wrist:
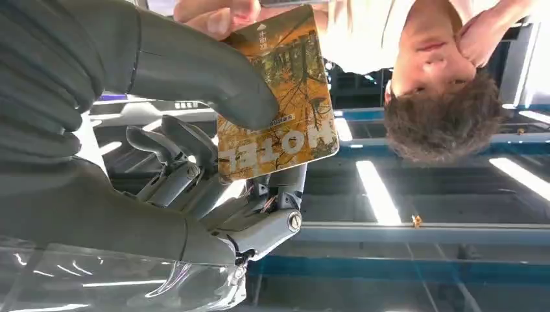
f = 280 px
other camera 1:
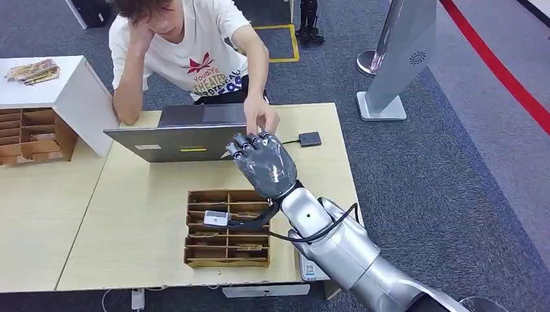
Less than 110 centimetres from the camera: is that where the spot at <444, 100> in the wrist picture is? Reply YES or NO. YES
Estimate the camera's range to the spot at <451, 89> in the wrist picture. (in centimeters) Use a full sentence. The distance between the lens and the spot at <451, 89> in the wrist picture is 45.8 centimetres.
